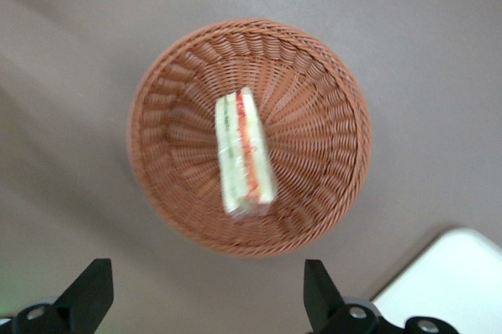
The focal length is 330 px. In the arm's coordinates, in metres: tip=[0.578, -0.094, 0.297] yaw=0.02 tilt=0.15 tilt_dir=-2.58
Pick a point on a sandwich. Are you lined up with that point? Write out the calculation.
Sandwich: pixel (243, 153)
Spot straight below the gripper: (246, 165)
Offset right in the image: about -0.004 m
Offset up in the image: about 0.010 m
Image right, in the arm's axes = (cos(yaw), sin(yaw)) = (cos(0.02), sin(0.02)) = (1.000, 0.020)
Image up, in the arm's axes = (-sin(yaw), cos(yaw)) = (-0.020, 1.000)
Move = offset right * image right + offset up * image up = -0.004 * (1.000, 0.020) + 0.010 * (-0.020, 1.000) = (-0.004, 0.010) m
New position = tip + move = (0.578, -0.094) + (-0.004, 0.010) = (0.574, -0.084) m
Distance to move = sqrt((-0.004)^2 + 0.010^2) = 0.011 m
Lined up (within 0.02 m)? 0.011 < 0.02, so yes
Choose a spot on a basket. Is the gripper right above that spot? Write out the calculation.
Basket: pixel (317, 105)
Spot straight below the gripper: (246, 165)
Offset right in the image: about 0.082 m
Offset up in the image: about 0.055 m
Image right, in the arm's axes = (cos(yaw), sin(yaw)) = (cos(0.02), sin(0.02)) = (1.000, 0.020)
Image up, in the arm's axes = (-sin(yaw), cos(yaw)) = (-0.020, 1.000)
Move = offset right * image right + offset up * image up = 0.082 * (1.000, 0.020) + 0.055 * (-0.020, 1.000) = (0.081, 0.057) m
New position = tip + move = (0.578, -0.094) + (0.081, 0.057) = (0.659, -0.037) m
Distance to move = sqrt(0.081^2 + 0.057^2) = 0.099 m
Lined up (within 0.02 m)? 0.099 >= 0.02, so no
